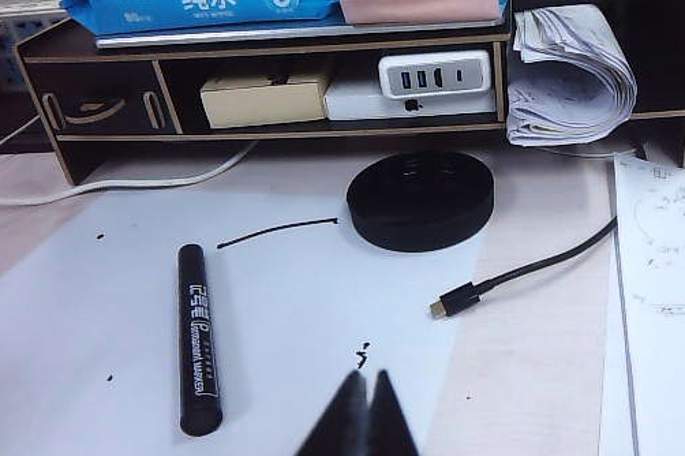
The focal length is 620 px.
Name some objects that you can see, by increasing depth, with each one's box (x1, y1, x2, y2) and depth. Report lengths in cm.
1. black marker pen: [177, 244, 222, 436], 28.4 cm
2. black USB cable: [430, 217, 617, 318], 33.3 cm
3. black round disc: [347, 152, 494, 253], 41.5 cm
4. white power strip: [378, 49, 491, 100], 42.7 cm
5. beige small box: [201, 56, 332, 128], 45.4 cm
6. black desk shelf: [16, 19, 510, 183], 46.0 cm

